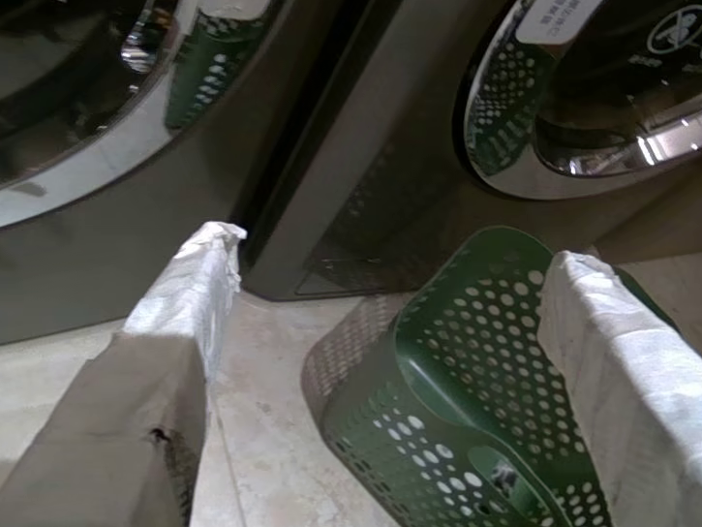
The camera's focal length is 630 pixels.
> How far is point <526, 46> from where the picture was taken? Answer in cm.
approx. 49.3 centimetres
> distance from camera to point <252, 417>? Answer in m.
approx. 0.825 metres
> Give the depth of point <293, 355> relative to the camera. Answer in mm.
approx. 891 millimetres
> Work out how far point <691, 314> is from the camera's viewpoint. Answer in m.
approx. 1.236 metres
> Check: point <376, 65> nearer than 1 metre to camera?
yes
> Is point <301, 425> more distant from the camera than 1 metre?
no
